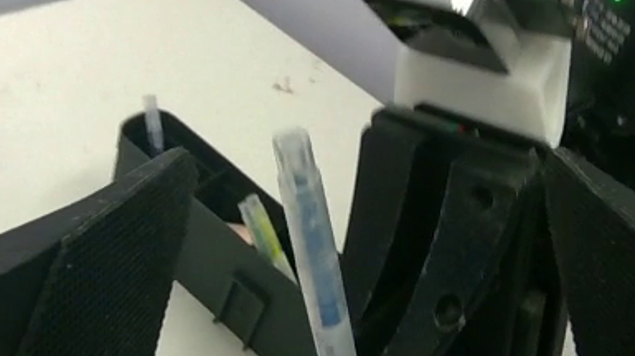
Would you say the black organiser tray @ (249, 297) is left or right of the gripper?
left
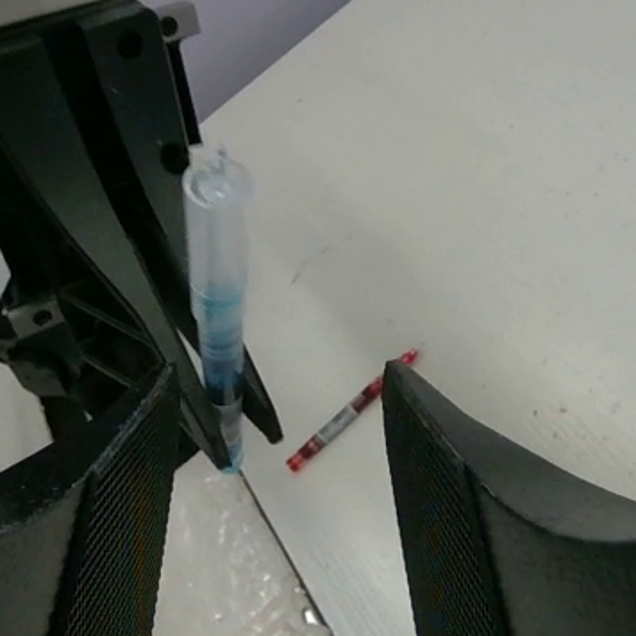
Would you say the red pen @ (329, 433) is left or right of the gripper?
right
